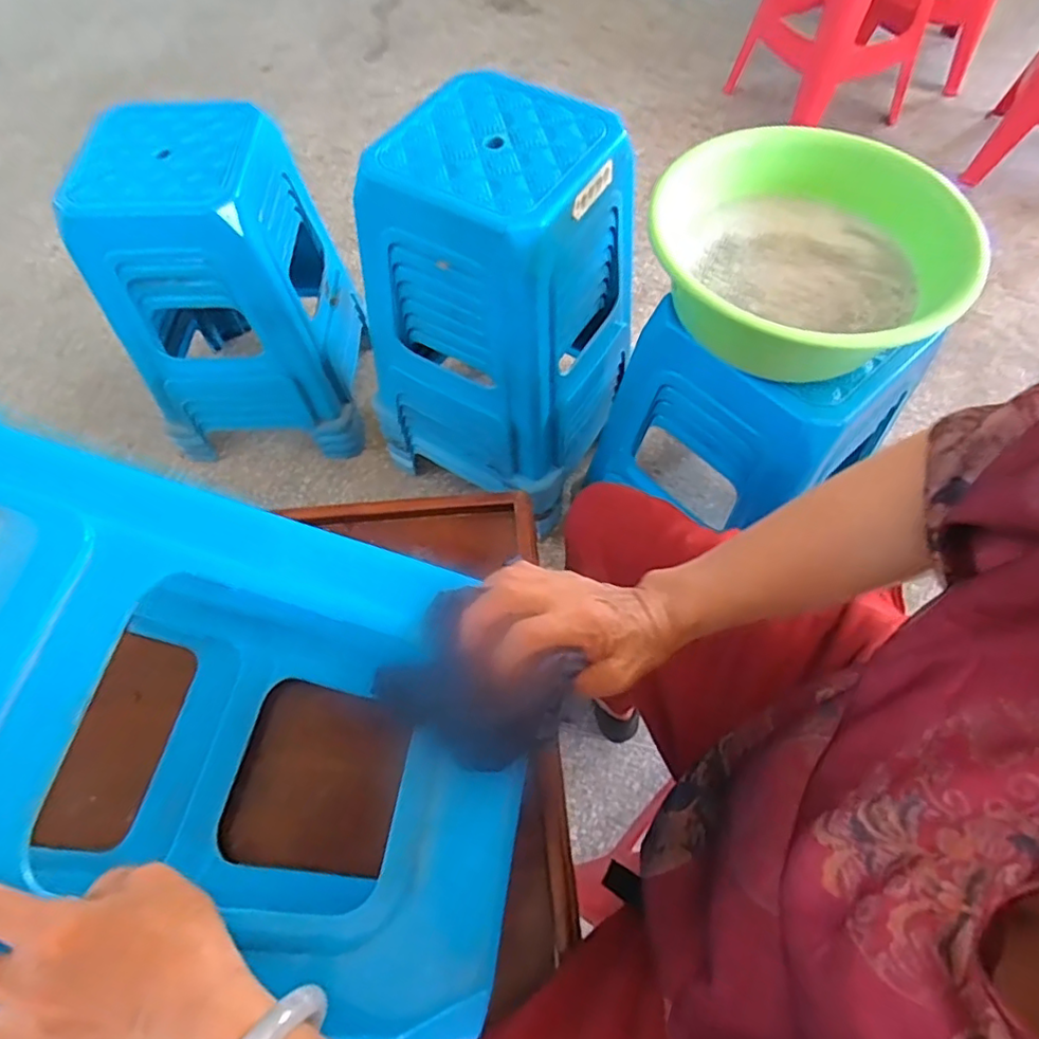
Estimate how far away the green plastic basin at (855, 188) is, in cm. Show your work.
Opposite edges: (653, 250), (991, 250)
True size: about 37.3 cm
Size in the image = 991 - 653 = 338 px
Focal length: about 630 px
Distance = focal length * true size / size in the image = 630 * 37.3 / 338 = 69.5 cm
